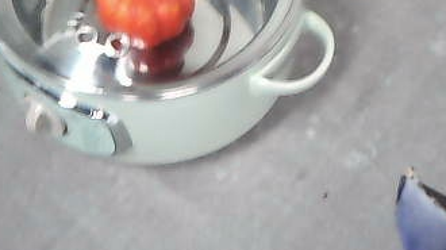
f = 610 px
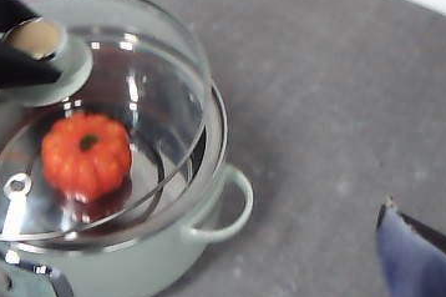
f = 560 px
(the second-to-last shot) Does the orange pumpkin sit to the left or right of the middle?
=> left
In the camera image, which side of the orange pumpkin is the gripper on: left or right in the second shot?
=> right
